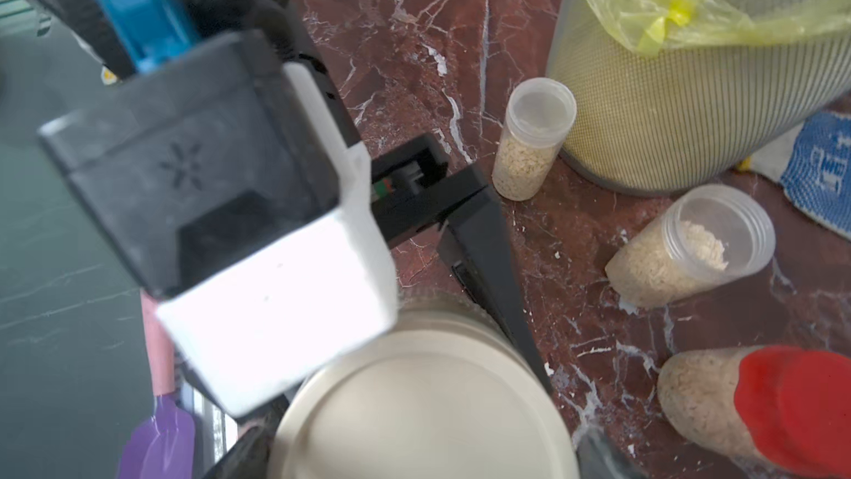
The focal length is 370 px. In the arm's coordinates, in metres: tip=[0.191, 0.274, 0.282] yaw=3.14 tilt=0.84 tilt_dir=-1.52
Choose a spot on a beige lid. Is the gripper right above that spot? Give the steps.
Beige lid: pixel (421, 464)
Going straight down, the gripper lands at: (420, 442)
Offset right in the image ≈ 0.000 m
Offset up in the image ≈ -0.006 m
Image right, in the arm's axes = (cos(yaw), sin(yaw)) = (cos(3.14), sin(3.14)) = (-1.000, 0.002)
Image up, in the arm's axes = (-sin(yaw), cos(yaw)) = (-0.002, -1.000)
Move = offset right × image right + offset up × image up = 0.000 × (-1.000, 0.002) + (-0.006) × (-0.002, -1.000) = (0.000, 0.006) m
Target = tip + move = (0.191, 0.274) + (0.000, 0.006) = (0.191, 0.280) m
Length of the move = √(0.000² + 0.006²) = 0.006 m
Lined up (within 0.02 m)? 0.006 < 0.02, so yes
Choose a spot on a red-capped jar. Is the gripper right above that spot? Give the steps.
Red-capped jar: pixel (786, 406)
Going straight down, the gripper lands at: (420, 442)
Offset right in the image ≈ 0.204 m
Offset up in the image ≈ 0.003 m
Image right, in the arm's axes = (cos(yaw), sin(yaw)) = (cos(3.14), sin(3.14)) = (-1.000, 0.002)
Image up, in the arm's axes = (-sin(yaw), cos(yaw)) = (-0.002, -1.000)
Move = offset right × image right + offset up × image up = 0.204 × (-1.000, 0.002) + 0.003 × (-0.002, -1.000) = (-0.204, -0.003) m
Target = tip + move = (0.191, 0.274) + (-0.204, -0.003) = (-0.013, 0.271) m
Length of the move = √((-0.204)² + (-0.003)²) = 0.204 m
Lined up (within 0.02 m)? 0.204 ≥ 0.02, so no
